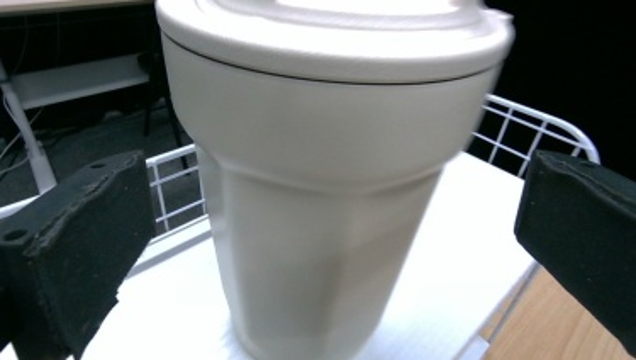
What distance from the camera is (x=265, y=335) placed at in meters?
0.139

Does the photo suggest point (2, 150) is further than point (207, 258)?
Yes

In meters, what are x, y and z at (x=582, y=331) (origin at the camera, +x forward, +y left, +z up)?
(0.416, -0.293, -0.168)

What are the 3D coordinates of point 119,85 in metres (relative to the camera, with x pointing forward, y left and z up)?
(1.713, 0.951, 0.451)

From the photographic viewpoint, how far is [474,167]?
0.965 feet

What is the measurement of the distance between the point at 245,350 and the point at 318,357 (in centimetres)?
3.8

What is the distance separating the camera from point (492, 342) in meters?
0.396

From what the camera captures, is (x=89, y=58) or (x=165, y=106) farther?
(x=165, y=106)

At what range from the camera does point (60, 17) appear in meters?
1.540

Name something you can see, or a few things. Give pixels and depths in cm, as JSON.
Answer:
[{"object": "cup", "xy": [331, 179], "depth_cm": 8.3}]

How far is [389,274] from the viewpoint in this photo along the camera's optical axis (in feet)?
0.411

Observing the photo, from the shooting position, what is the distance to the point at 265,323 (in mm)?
134

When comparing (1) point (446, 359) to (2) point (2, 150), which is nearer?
(1) point (446, 359)

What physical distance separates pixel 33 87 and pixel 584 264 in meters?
1.981

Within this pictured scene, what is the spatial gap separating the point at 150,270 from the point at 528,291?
1.445ft

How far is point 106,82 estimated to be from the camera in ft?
5.494

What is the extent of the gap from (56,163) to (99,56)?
0.543 meters

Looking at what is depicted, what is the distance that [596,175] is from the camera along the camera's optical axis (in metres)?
0.073
